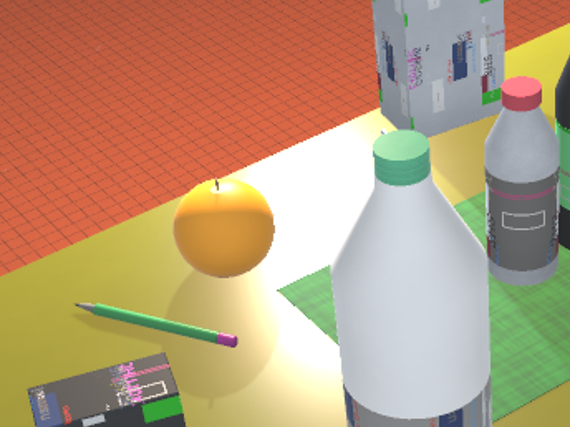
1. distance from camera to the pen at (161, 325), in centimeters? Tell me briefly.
It's roughly 113.2cm from the lens.
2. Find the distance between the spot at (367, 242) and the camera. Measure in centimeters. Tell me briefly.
The spot at (367, 242) sits about 76.3cm away.
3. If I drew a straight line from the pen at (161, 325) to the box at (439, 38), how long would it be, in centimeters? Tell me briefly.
roughly 37.1cm
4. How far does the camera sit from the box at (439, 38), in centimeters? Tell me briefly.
127.9cm, roughly.
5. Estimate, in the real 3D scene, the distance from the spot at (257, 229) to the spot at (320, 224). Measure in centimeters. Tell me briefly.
It comes to 10.2cm.
